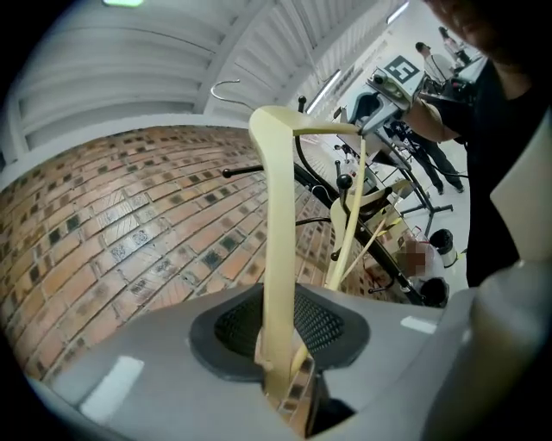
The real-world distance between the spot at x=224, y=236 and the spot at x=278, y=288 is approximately 35.7 cm.
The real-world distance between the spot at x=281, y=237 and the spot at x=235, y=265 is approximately 31.7 cm.
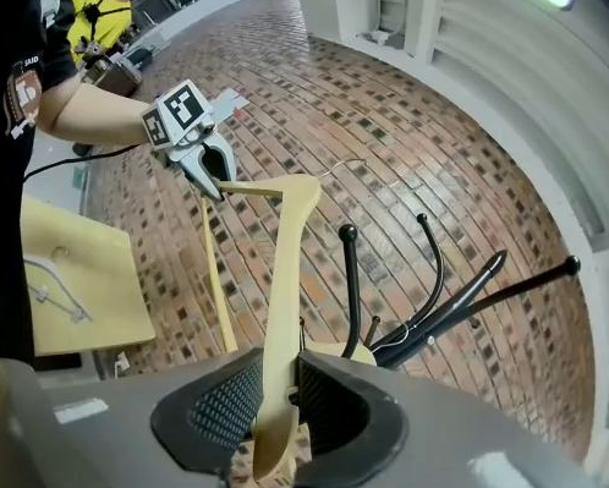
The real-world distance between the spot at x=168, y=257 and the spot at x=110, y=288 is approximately 28.3 cm.
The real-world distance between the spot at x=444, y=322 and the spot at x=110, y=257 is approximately 113.2 cm.
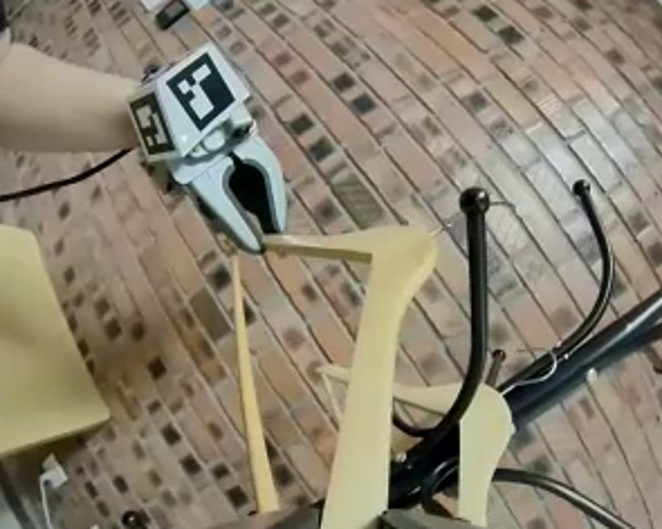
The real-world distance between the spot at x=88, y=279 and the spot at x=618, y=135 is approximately 122.2 cm.
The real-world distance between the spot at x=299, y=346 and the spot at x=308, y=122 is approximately 45.0 cm.
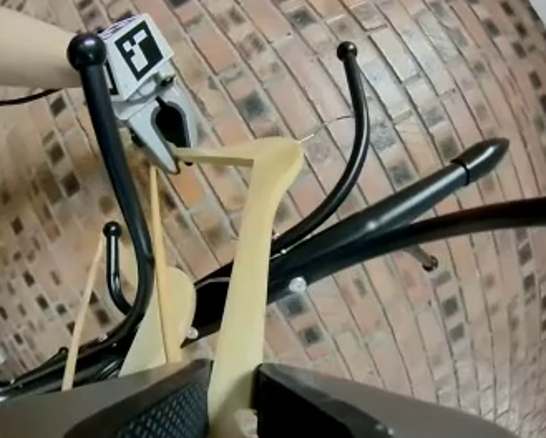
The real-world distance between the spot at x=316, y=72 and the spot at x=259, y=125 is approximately 14.9 cm.
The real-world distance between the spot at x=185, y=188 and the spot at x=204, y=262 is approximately 15.5 cm.
